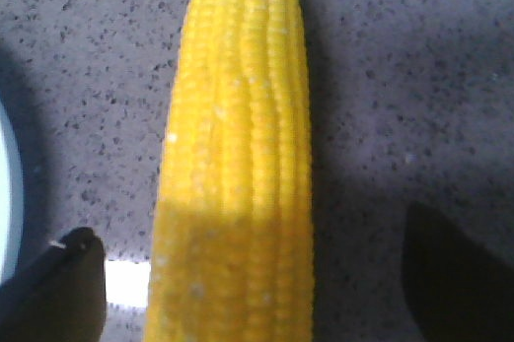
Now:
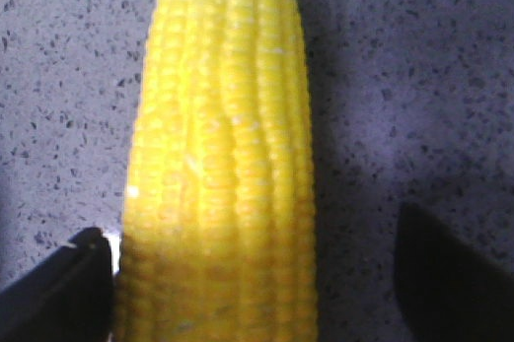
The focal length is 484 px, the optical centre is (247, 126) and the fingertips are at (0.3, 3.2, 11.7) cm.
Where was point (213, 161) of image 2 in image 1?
[234, 109]
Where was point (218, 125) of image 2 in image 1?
[238, 83]
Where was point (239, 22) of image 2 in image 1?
[254, 8]
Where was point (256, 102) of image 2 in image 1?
[266, 68]
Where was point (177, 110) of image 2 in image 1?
[207, 73]
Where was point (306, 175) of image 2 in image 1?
[304, 131]
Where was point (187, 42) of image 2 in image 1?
[216, 23]
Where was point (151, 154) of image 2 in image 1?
[187, 107]
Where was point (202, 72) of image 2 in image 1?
[227, 44]
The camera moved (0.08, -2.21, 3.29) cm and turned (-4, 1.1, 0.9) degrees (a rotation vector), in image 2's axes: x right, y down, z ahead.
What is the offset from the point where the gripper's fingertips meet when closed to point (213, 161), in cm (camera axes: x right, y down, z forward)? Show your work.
Match in image 1: (234, 109)
Lens distortion: small
With the camera's turn undone = (234, 109) rotated by (4, -1.1, -0.9) degrees = (224, 75)
Disparity in y = 75 - 161 = -86 px
Pixels from centre = 75 - 126 = -51 px
Depth = (focal length · move down - pixels from centre · move ahead) / disparity = (484 · (-2.21) - (-51) · 3.29) / (-86) = (-1069.64 - (-167.79)) / (-86) = -901.85 / (-86) = 10.5 cm
Right of the camera = (x - centre x) · depth / focal length = (213 - 247) · 10.5 / 484 = -0.7 cm
Down from the camera = (y - centre y) · depth / focal length = (161 - 126) · 10.5 / 484 = 0.8 cm
Offset = (right, down, depth) - fingertips = (-0.7, 0.8, 10.5) - (0.3, 3.2, 11.7) = (-1.0, -2.4, -1.2) cm
Is that point where the fingertips would close? no
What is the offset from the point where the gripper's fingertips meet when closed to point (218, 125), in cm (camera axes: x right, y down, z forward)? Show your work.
Match in image 1: (238, 83)
Lens distortion: small
With the camera's turn undone = (238, 83) rotated by (4, -1.1, -0.9) degrees = (228, 49)
Disparity in y = 49 - 125 = -76 px
Pixels from centre = 49 - 126 = -77 px
Depth = (focal length · move down - pixels from centre · move ahead) / disparity = (484 · (-2.21) - (-77) · 3.29) / (-76) = (-1069.64 - (-253.33)) / (-76) = -816.31 / (-76) = 10.7 cm
Right of the camera = (x - centre x) · depth / focal length = (218 - 247) · 10.7 / 484 = -0.6 cm
Down from the camera = (y - centre y) · depth / focal length = (125 - 126) · 10.7 / 484 = 0.0 cm
Offset = (right, down, depth) - fingertips = (-0.6, 0.0, 10.7) - (0.3, 3.2, 11.7) = (-0.9, -3.2, -1.0) cm
Is that point where the fingertips would close? no
